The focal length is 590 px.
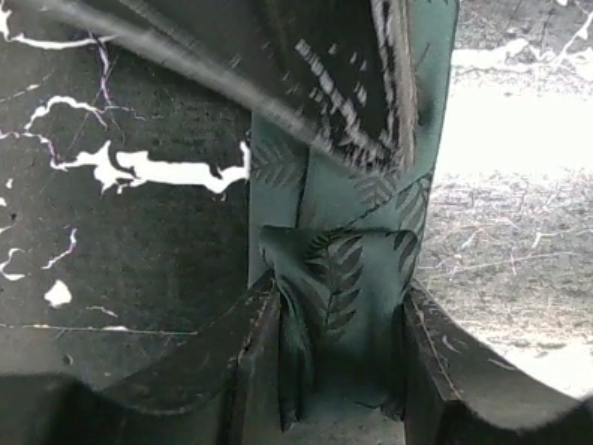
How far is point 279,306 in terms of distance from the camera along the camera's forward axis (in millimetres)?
119

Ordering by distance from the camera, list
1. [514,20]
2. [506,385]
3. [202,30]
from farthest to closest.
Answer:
[514,20]
[202,30]
[506,385]

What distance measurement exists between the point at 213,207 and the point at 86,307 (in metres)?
0.043

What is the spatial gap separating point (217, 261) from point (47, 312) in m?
0.047

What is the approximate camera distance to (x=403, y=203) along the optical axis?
14.5 cm

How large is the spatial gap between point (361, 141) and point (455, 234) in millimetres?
45

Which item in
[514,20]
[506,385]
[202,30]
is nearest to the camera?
[506,385]

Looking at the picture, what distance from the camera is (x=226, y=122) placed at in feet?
0.501

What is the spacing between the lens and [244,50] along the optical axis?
105mm

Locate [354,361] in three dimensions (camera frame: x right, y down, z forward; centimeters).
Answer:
(1.3, 3.0, 12.6)

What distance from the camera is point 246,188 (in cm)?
15.4

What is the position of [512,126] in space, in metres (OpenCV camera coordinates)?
(0.057, -0.025, 0.148)

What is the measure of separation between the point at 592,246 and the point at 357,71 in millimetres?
87

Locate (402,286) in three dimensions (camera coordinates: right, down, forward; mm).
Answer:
(23, 14, 127)

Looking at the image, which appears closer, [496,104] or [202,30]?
[202,30]

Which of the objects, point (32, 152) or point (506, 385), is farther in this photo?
point (32, 152)

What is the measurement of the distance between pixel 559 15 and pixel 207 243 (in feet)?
0.358

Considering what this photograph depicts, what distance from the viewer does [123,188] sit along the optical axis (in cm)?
15.6

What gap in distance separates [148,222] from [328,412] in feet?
0.221

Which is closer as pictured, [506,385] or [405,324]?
[506,385]

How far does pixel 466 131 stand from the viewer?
14.9 centimetres

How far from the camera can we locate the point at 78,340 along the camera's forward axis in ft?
0.530

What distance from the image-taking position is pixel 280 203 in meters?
0.151
